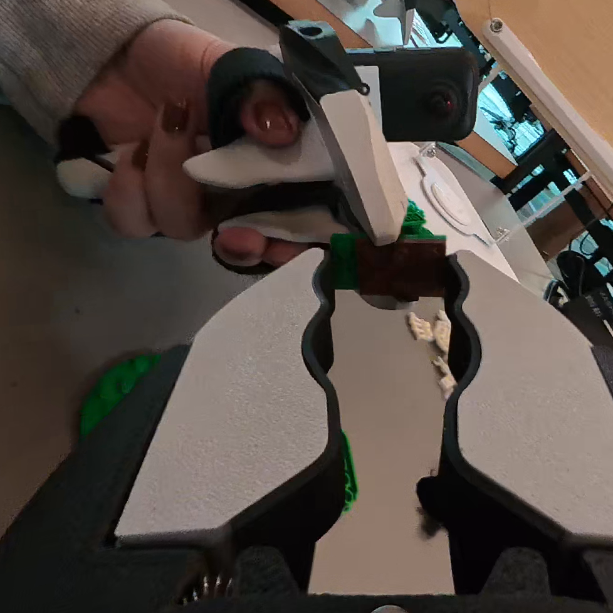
**Question:** Say which is nearer to the lens: pixel x=416, y=168 or pixel x=1, y=103.
**Answer:** pixel x=1, y=103

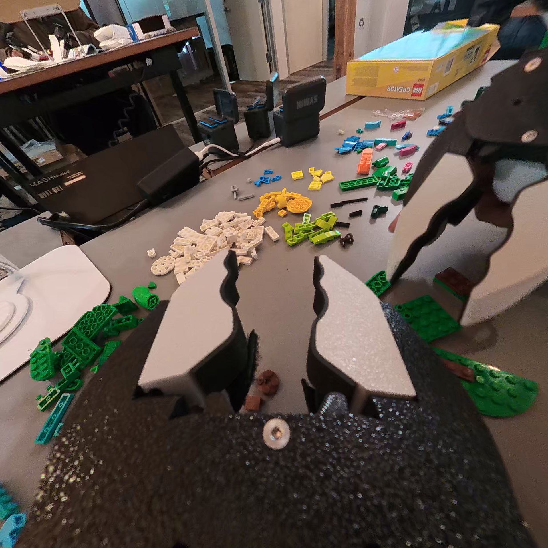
**Question:** Say which is nearer to the lens: pixel x=191, y=84 or pixel x=5, y=12.
**Answer:** pixel x=5, y=12

